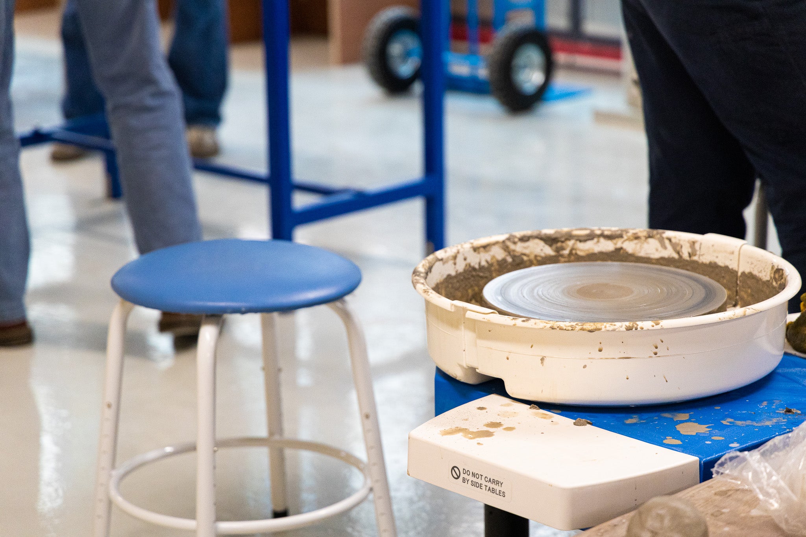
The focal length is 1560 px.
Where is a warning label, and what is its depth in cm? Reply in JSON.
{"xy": [481, 482], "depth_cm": 162.1}
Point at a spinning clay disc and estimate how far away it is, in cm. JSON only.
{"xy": [605, 293], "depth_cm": 188.9}
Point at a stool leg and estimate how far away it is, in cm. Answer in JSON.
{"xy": [273, 414], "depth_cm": 226.0}
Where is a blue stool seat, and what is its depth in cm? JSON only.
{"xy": [235, 278], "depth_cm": 197.1}
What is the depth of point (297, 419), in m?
2.652
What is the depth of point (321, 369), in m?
2.900
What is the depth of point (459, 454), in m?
1.631
